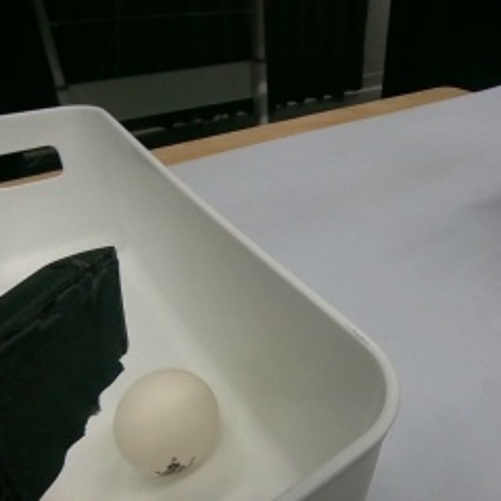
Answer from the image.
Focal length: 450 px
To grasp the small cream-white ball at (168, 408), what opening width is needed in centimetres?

3.9 centimetres

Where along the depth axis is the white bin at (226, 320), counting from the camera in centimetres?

19.0 centimetres

